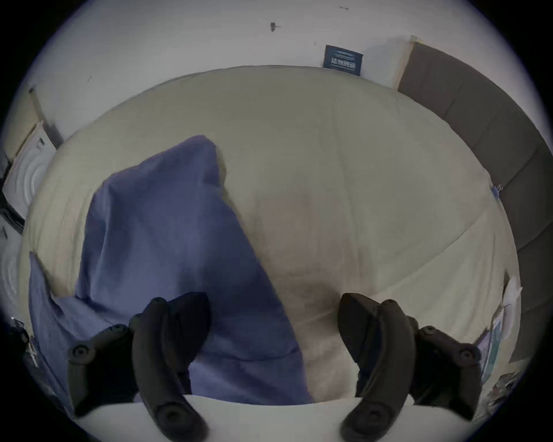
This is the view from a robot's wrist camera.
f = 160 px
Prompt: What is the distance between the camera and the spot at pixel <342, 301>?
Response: 0.098 m

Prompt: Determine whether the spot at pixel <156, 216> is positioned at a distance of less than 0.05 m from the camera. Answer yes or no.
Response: No

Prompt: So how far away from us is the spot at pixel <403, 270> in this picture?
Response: 0.103 m

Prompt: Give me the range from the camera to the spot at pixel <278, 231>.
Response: 0.119 m

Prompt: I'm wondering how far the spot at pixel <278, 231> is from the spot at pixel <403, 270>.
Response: 0.108 m

